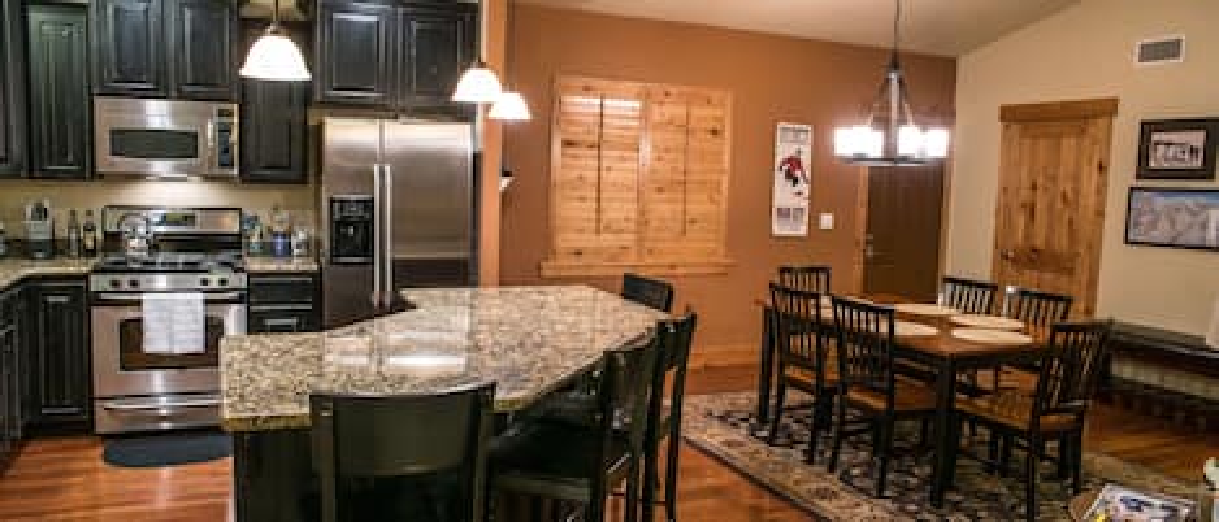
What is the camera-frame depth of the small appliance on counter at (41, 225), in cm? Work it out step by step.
Opposite edges: (35, 200), (42, 258)
True span across the view ~ 33.3 cm
Span in pixels = sqrt((42 - 35)**2 + (258 - 200)**2) = 58 px
Focal length ~ 880 px
Distance from the camera = focal length * true span / span in pixels = 880 * 33.3 / 58 = 505.2 cm
